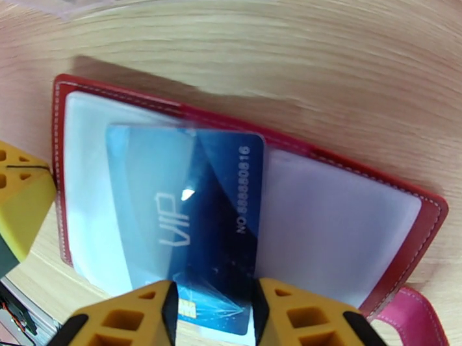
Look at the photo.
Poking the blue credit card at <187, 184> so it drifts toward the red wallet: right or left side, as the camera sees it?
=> left
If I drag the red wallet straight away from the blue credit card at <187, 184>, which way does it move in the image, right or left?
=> right
